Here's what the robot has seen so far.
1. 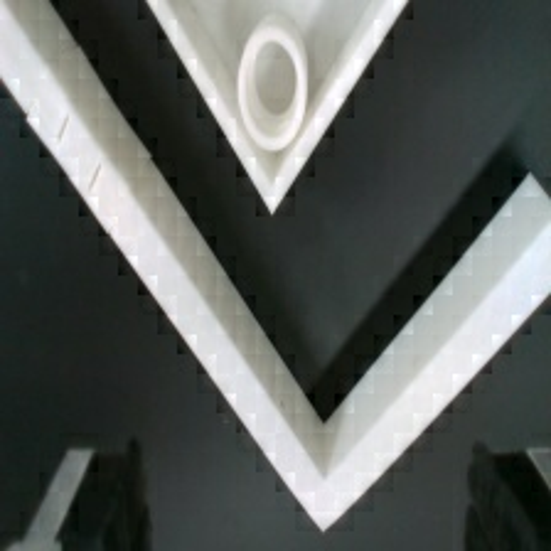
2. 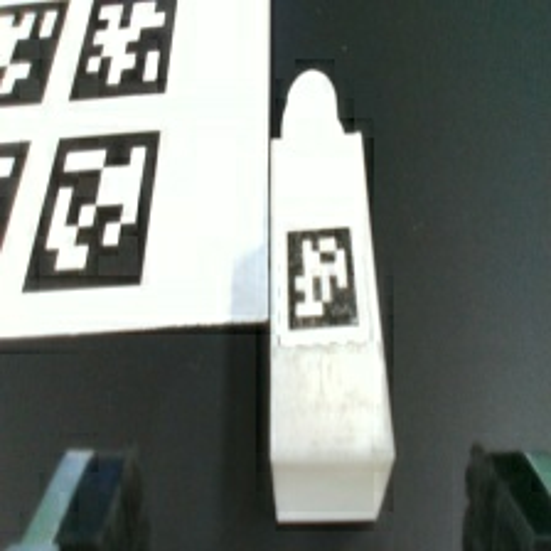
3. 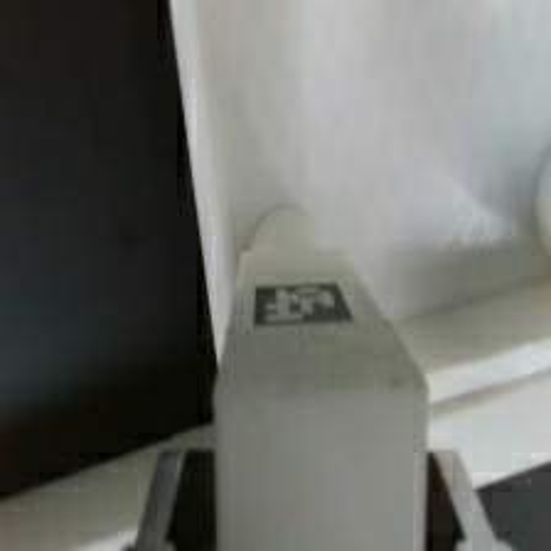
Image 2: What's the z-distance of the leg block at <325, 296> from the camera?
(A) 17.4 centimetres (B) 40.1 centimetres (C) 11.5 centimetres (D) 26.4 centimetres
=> (C)
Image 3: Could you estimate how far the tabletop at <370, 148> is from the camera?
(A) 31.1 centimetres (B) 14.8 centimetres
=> (B)
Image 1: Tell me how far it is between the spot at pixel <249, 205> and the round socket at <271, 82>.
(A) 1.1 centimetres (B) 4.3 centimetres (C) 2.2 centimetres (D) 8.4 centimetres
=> (B)
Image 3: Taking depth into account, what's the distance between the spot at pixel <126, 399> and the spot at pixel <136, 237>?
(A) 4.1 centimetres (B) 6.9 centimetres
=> (A)
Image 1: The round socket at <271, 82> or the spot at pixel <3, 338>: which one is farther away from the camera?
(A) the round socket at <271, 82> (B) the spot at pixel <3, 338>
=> (B)
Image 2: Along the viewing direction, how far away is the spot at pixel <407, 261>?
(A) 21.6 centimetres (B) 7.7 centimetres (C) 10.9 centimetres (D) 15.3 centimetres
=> (D)
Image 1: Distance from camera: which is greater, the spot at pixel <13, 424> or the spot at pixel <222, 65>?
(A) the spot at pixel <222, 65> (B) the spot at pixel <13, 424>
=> (B)
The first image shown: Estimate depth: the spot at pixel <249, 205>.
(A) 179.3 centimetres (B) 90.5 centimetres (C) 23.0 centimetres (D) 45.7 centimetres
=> (C)
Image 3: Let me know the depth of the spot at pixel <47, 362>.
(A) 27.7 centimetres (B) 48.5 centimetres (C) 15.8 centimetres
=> (C)
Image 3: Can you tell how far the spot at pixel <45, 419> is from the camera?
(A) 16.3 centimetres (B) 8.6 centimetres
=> (A)
